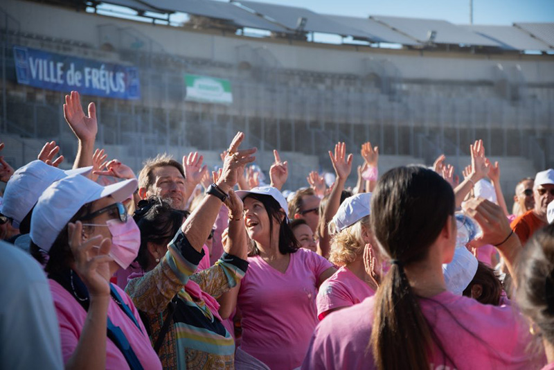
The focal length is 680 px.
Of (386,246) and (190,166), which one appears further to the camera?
(190,166)

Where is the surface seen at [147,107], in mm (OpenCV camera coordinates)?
(-5299, -3180, 27609)

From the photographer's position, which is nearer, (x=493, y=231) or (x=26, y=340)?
(x=26, y=340)

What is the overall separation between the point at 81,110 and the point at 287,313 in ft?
6.93

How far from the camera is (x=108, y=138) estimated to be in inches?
930

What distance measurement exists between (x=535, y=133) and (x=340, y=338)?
118ft

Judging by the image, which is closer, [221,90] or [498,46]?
[221,90]

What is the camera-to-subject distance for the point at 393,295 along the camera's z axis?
218 cm

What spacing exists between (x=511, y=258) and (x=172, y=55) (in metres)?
27.9

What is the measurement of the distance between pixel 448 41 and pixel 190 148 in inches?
724

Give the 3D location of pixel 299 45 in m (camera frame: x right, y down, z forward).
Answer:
(1.14, -7.07, 34.28)

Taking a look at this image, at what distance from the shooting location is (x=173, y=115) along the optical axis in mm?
28047

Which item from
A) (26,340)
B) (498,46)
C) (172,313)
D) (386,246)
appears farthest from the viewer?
(498,46)

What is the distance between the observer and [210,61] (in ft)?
101

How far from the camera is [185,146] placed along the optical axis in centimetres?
2641

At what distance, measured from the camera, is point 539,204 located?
22.2 ft

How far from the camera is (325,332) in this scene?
2342mm

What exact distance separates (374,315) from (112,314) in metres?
1.10

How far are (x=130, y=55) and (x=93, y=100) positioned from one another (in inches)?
120

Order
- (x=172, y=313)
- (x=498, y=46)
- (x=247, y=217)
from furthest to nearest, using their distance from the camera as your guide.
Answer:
(x=498, y=46)
(x=247, y=217)
(x=172, y=313)

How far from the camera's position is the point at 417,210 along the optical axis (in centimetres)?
218

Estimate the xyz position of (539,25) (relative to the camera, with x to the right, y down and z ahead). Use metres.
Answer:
(16.18, -9.85, 41.75)

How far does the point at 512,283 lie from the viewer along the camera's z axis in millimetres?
2350
